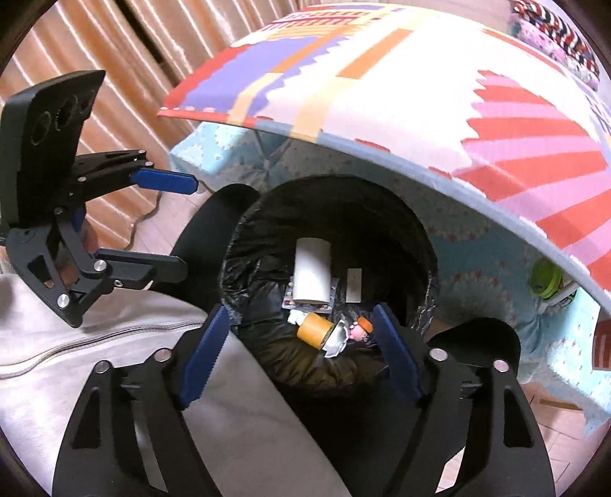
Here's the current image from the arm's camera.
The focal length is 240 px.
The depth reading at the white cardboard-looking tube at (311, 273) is 0.347 meters.
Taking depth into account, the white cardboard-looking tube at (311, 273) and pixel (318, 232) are 0.066 meters apart.
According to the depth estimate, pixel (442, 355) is 0.070 meters from the camera.
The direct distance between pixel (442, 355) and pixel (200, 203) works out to 1.306 meters.
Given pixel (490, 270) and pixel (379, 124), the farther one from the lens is pixel (490, 270).
